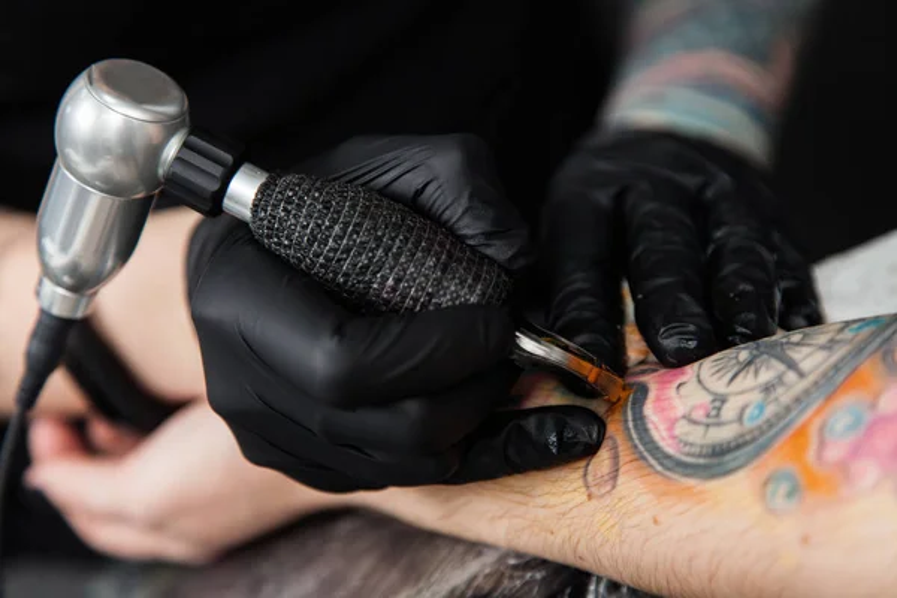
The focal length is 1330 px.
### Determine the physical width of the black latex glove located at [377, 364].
roughly 107 millimetres

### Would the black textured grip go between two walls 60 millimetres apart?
yep

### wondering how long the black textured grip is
Probably 73 millimetres.

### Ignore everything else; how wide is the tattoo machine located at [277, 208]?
Around 91 millimetres across.

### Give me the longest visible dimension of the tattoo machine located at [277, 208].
close to 166 millimetres

